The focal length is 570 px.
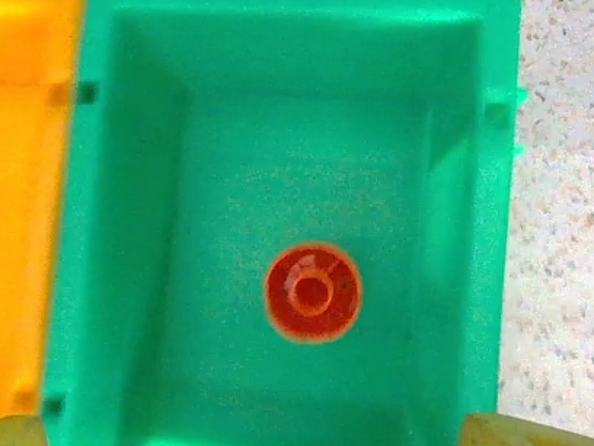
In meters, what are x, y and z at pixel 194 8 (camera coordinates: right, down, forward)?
(-0.029, -0.061, 0.159)

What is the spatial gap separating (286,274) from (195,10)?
3.34 inches

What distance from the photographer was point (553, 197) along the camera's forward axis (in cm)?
22.3

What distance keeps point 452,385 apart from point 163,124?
12.9cm

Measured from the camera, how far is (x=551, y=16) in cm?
22.9

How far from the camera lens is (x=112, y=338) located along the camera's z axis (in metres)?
0.171

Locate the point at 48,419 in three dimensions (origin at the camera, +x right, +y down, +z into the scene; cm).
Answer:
(-6.8, 5.4, 15.0)

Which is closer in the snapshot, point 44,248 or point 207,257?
point 44,248

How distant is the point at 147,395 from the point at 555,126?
18.4cm

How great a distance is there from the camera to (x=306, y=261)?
0.185 metres

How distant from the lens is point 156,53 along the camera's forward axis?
0.618ft

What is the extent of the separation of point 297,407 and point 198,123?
12.0 centimetres

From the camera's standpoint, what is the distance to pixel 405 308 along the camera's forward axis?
221 millimetres

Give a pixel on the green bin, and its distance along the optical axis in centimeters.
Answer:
(473, 166), 15.3 centimeters

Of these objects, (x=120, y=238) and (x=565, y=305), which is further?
(x=565, y=305)

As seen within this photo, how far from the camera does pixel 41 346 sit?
153 millimetres

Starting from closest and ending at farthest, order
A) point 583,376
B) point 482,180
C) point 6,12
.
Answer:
point 482,180 < point 6,12 < point 583,376

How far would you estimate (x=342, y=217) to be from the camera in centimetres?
22.5
